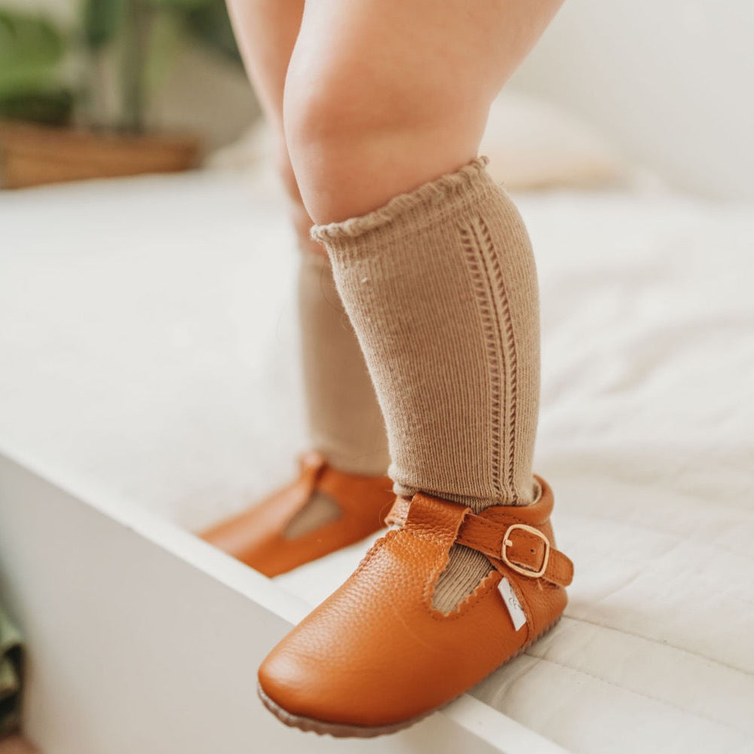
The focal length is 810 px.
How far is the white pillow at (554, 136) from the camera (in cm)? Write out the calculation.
Endpoints: (484, 134), (627, 176)
Real size ≈ 32.2 cm
Apparent size = √((627 - 484)² + (176 - 134)²) = 149 px
Depth = focal length × real size / apparent size = 810 × 32.2 / 149 = 175.0 cm
